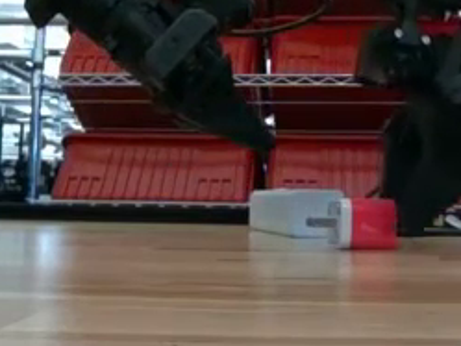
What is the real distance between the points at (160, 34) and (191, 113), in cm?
7.8
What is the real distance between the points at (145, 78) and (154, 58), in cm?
1.4
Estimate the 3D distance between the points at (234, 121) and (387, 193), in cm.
12.6
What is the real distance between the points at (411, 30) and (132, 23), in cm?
20.5
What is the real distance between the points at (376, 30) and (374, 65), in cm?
2.3
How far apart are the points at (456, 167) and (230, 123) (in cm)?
17.1
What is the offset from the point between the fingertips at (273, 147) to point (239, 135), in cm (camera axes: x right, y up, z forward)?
-2.5, 0.9, -1.2
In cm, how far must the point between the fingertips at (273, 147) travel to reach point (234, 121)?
3.8
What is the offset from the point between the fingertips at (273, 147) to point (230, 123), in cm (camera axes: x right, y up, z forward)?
-3.2, 1.8, -1.4
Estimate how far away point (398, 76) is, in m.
0.416
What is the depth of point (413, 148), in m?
0.446
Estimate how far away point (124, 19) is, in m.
0.447
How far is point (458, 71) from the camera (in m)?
0.331
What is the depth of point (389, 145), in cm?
45.1
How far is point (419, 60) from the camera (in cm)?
39.8
